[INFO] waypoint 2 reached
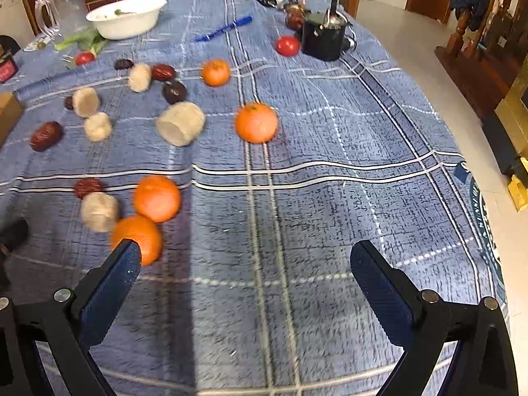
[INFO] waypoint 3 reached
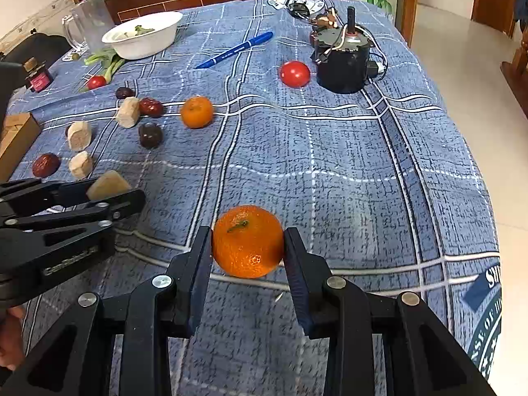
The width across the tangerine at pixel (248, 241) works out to three centimetres.
